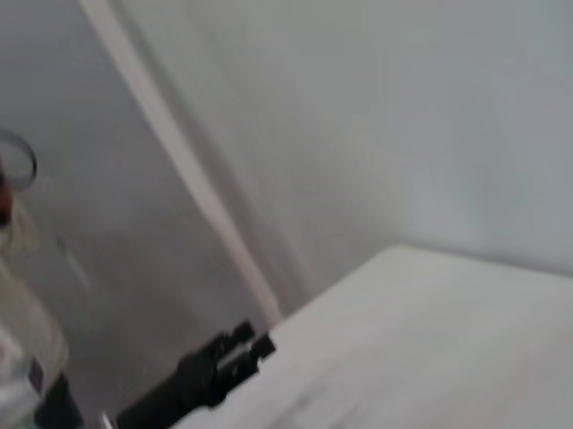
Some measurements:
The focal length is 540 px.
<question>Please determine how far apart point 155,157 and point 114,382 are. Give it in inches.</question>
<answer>24.2 in.</answer>
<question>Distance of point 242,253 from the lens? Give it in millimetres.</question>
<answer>1501 mm.</answer>
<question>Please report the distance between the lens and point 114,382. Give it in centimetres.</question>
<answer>147.1 cm.</answer>
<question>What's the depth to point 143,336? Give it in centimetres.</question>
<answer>148.0 cm.</answer>
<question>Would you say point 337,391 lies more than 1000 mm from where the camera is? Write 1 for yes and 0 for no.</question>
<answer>0</answer>
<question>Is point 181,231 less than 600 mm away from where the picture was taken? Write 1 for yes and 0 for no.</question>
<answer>0</answer>
